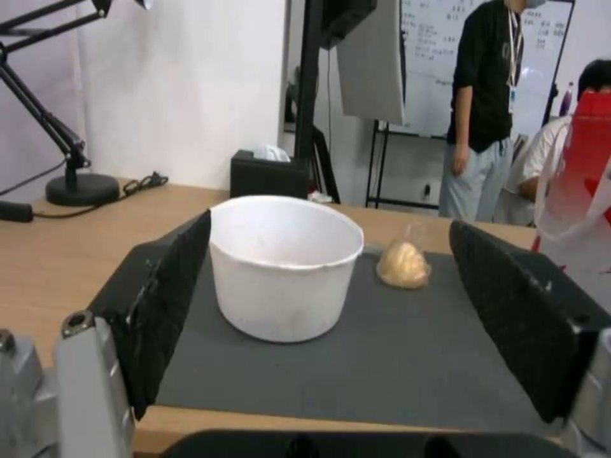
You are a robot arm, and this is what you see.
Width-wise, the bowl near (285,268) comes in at 18 centimeters.
